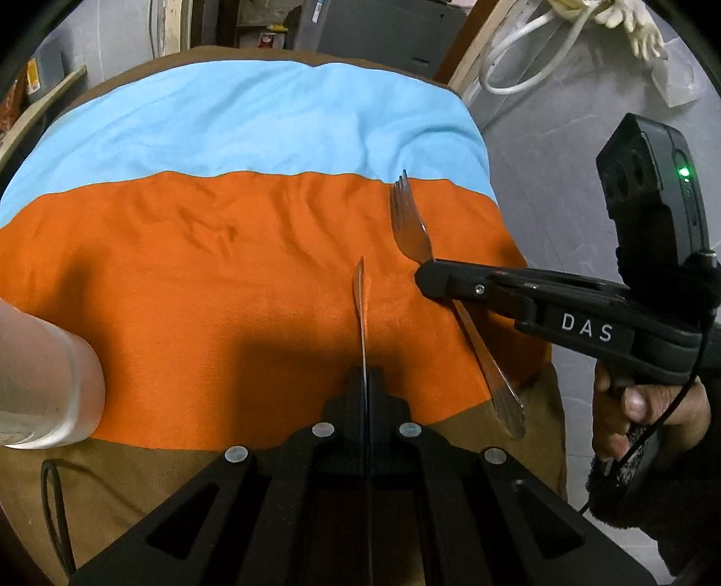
Range to the spot at pixel [484, 157]?
Roughly 243 millimeters
what is distance of the spot at pixel [182, 431] to the camera
Roughly 86 millimeters
Which of these is closer to the viewer: the spot at pixel [524, 453] or the spot at pixel [553, 182]?
The spot at pixel [524, 453]
In terms of distance to the camera, which is greater: the spot at pixel [402, 137] or the spot at pixel [523, 187]?
The spot at pixel [523, 187]
